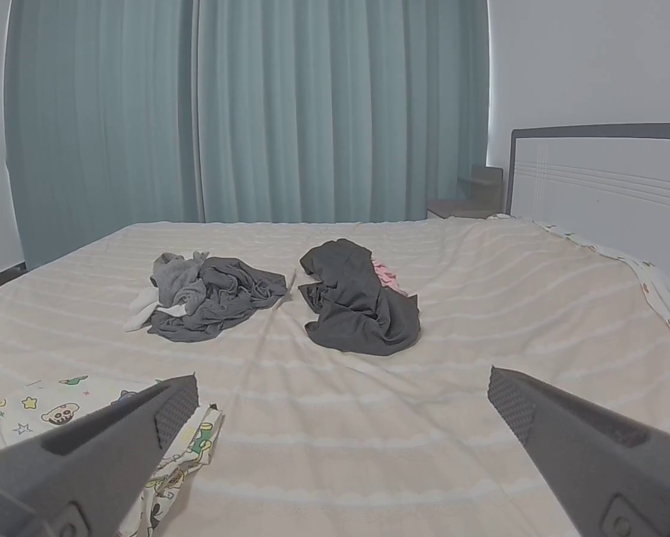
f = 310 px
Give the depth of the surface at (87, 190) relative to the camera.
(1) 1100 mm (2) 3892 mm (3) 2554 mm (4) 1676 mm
4

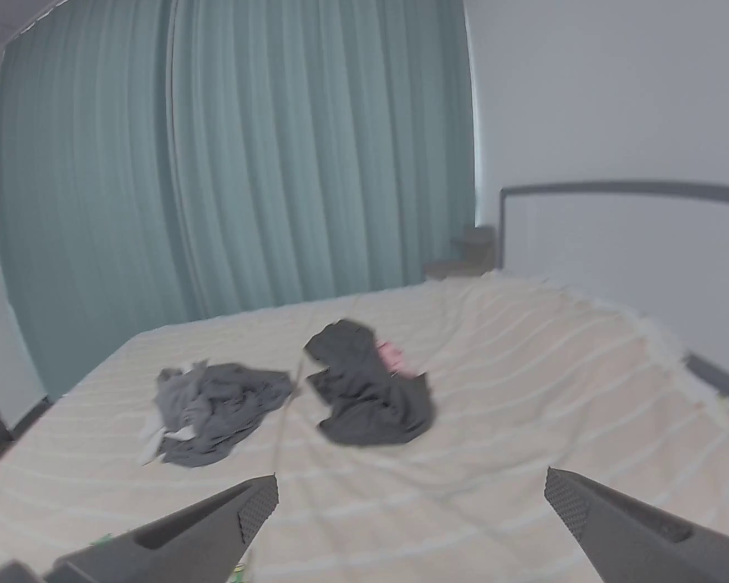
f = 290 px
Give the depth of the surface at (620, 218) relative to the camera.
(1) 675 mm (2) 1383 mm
1

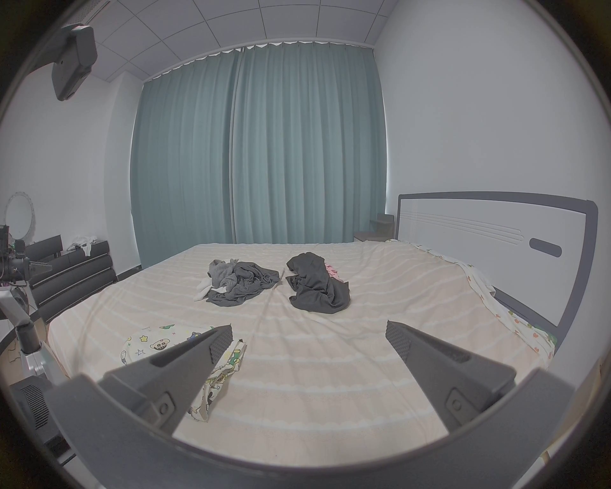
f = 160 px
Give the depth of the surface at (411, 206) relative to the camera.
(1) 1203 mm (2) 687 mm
1

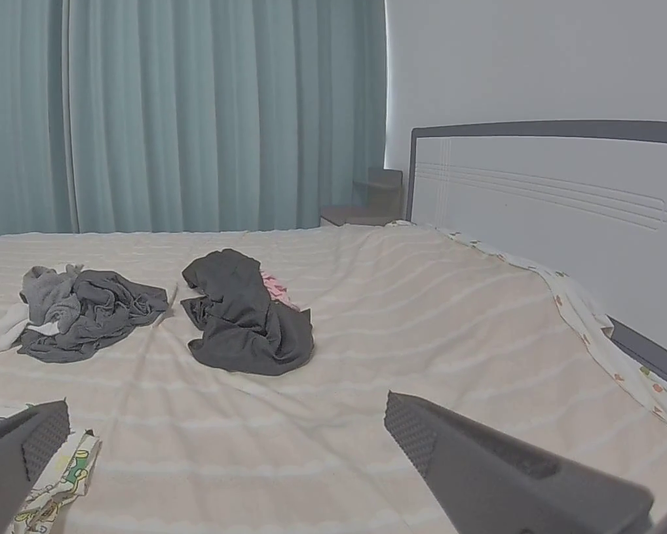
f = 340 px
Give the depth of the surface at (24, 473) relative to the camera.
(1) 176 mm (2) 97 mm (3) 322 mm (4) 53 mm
4

